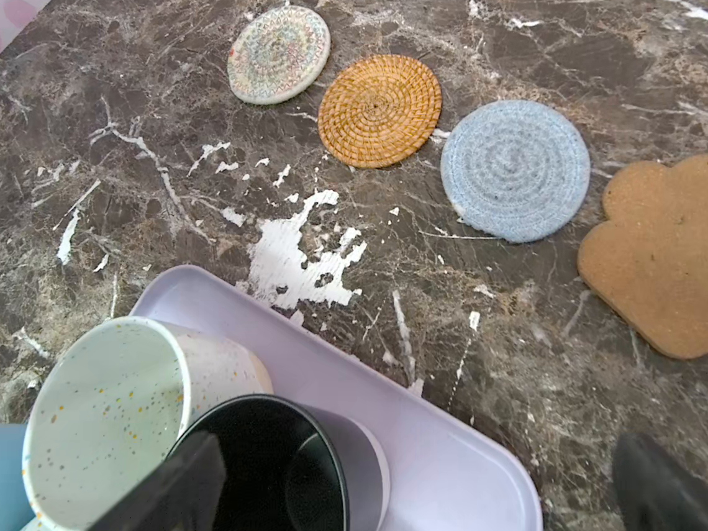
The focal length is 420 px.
<question>Across, is the brown disc at pixel (382, 101) bigger than 7.7 centimeters? Write 1 for yes and 0 for no.</question>
<answer>1</answer>
<question>Hey, which is nearer the camera, the white speckled mug at pixel (141, 376) or the brown disc at pixel (382, 101)? Reply in plain English.</question>
<answer>The nearer to the camera, of the white speckled mug at pixel (141, 376) and the brown disc at pixel (382, 101), is the white speckled mug.</answer>
